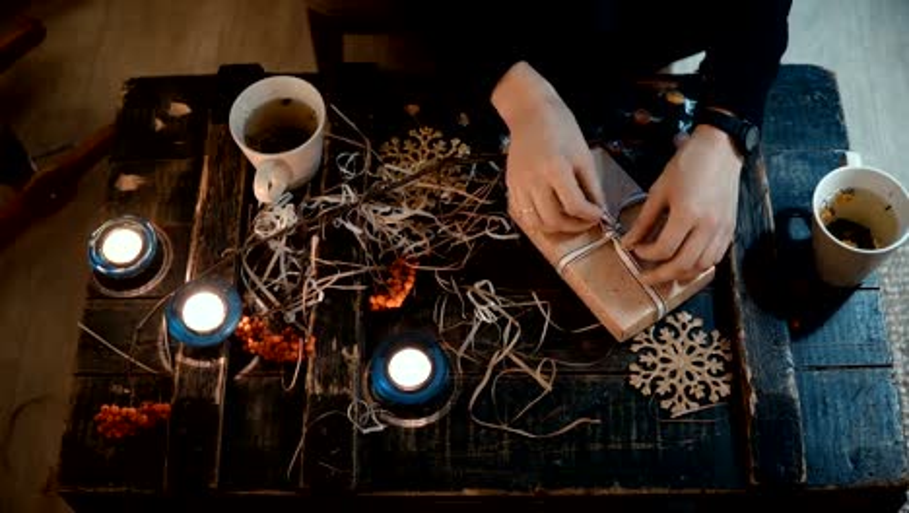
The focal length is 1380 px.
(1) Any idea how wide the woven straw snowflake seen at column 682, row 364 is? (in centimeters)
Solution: 10 cm
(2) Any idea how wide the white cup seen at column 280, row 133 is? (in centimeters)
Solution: 9 cm
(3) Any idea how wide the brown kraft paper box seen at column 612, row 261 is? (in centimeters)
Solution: 13 cm
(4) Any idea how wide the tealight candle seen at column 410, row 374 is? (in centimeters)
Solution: 8 cm
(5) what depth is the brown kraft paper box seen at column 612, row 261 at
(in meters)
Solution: 1.23 m
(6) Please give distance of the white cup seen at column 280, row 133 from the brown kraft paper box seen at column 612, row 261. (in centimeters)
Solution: 34 cm
